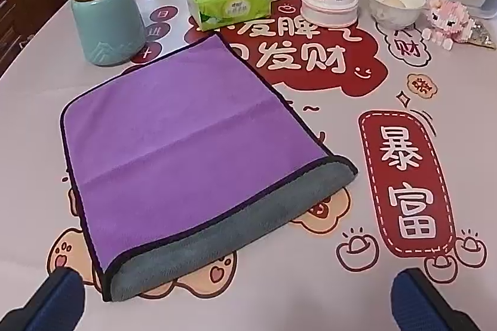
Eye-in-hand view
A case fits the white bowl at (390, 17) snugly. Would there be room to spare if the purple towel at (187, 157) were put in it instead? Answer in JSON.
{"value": "no"}
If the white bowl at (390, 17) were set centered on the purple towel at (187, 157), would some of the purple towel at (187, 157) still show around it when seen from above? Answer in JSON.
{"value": "yes"}
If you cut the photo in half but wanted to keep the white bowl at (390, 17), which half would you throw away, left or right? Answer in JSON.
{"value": "left"}
